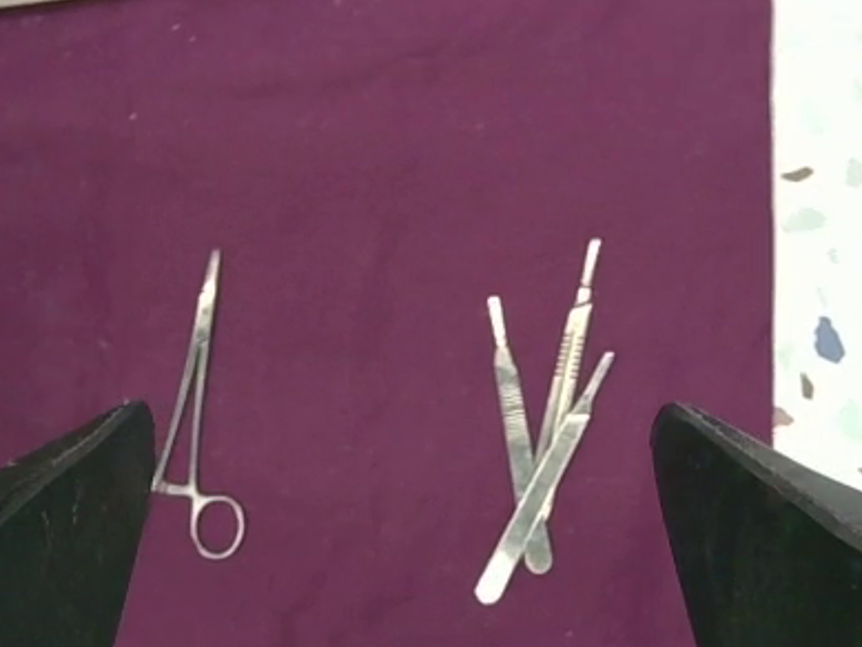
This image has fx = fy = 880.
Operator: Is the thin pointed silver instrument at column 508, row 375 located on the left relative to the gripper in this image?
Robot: No.
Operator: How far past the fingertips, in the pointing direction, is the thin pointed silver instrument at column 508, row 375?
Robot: 15.4 cm ahead.
